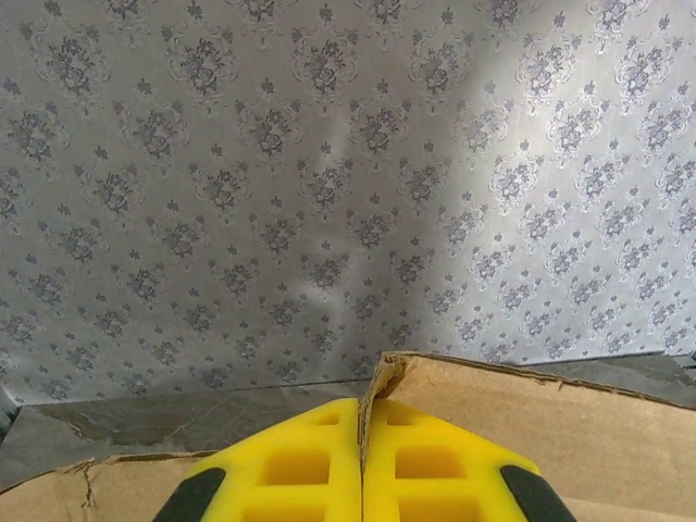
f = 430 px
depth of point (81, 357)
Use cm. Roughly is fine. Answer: It's about 60 centimetres away.
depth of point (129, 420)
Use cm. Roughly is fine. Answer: It's about 63 centimetres away.
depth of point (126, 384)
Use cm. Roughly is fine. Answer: It's about 65 centimetres away.
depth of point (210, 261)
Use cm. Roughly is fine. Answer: It's about 53 centimetres away.
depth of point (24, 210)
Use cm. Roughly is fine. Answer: It's about 46 centimetres away.
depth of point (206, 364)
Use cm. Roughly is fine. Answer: It's about 64 centimetres away.
